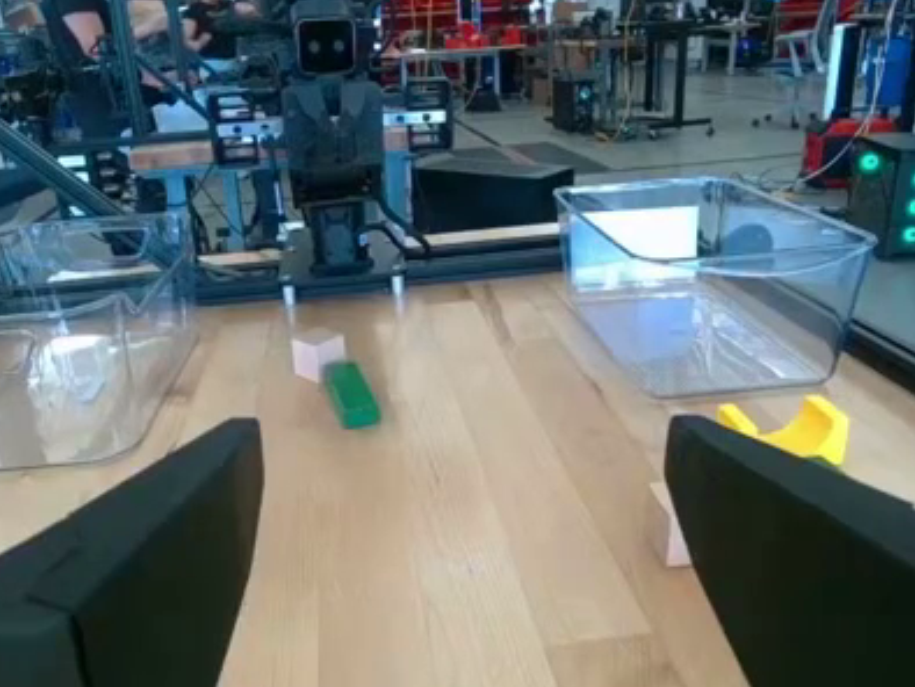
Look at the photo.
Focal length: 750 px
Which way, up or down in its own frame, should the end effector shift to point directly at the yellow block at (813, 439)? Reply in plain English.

In the gripper's frame, pointing straight at the yellow block at (813, 439) requires the gripper to move down.

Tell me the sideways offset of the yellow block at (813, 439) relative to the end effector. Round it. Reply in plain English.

Taken left-right from the claw, the yellow block at (813, 439) is located 21 centimetres to the right.

